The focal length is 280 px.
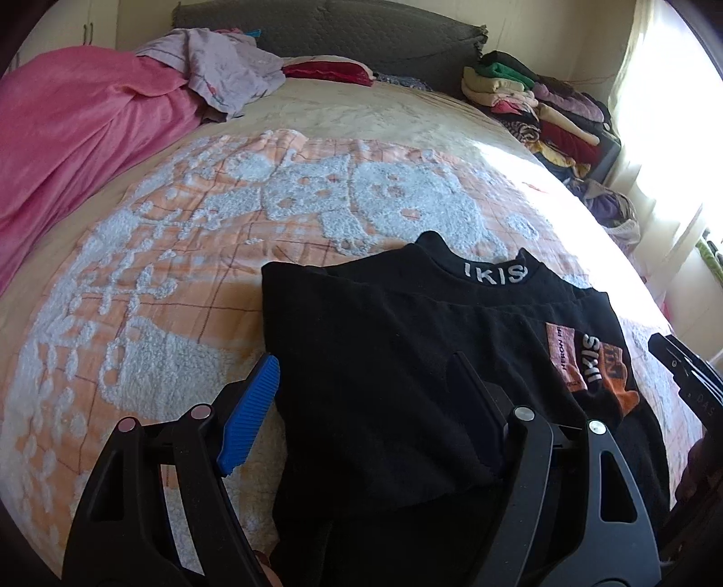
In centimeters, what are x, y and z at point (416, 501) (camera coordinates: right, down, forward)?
(2.9, 11.0, 11.0)

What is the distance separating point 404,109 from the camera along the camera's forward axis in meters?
0.777

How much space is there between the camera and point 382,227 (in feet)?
0.954

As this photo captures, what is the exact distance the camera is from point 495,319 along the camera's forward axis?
206mm

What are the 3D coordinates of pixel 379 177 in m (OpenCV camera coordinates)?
(0.026, -0.156, 0.371)

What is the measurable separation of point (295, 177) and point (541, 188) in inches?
22.64

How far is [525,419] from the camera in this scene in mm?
65

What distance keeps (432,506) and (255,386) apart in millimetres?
120

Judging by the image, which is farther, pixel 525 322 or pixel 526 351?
pixel 525 322

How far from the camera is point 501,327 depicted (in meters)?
0.202

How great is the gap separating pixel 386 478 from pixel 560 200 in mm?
697

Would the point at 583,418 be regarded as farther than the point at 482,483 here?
Yes

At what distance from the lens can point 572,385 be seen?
0.178 meters

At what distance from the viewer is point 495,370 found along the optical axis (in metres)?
0.173

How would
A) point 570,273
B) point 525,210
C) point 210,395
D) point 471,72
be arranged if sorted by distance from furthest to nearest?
point 471,72 → point 525,210 → point 570,273 → point 210,395

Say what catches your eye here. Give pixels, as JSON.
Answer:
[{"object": "pink blanket", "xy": [81, 135]}]

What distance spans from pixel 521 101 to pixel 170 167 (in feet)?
5.478

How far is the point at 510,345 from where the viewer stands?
0.629 ft
